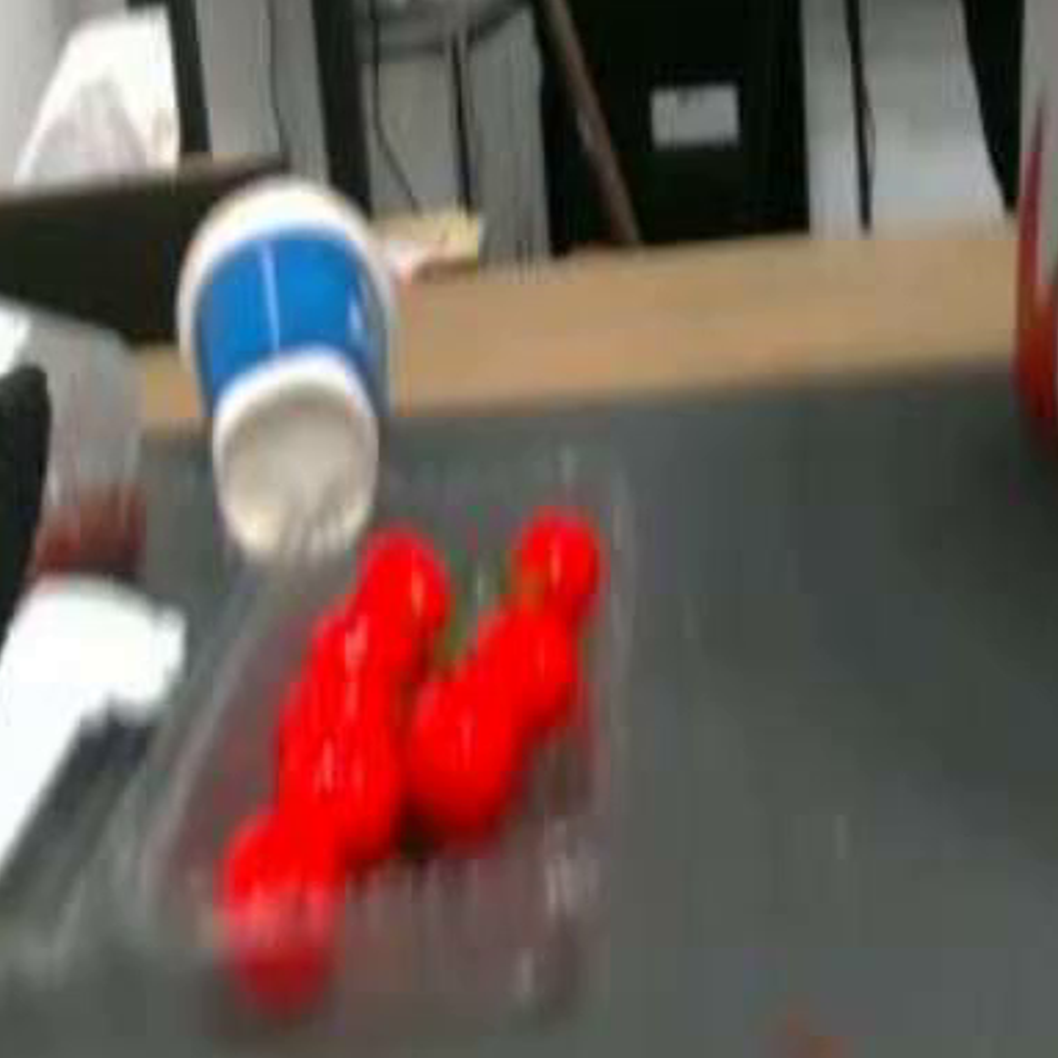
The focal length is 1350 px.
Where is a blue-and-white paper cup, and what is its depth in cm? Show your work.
Position in the image: (288, 285)
Endpoints: (191, 368), (388, 368)
Apparent size = 388 − 191 = 197 px
Actual size ≈ 7.6 cm
Distance from the camera = focal length × actual size / apparent size = 1350 × 7.6 / 197 = 52.1 cm
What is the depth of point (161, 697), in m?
0.369
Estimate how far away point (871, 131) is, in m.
2.772
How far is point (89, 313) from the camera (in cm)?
78.5
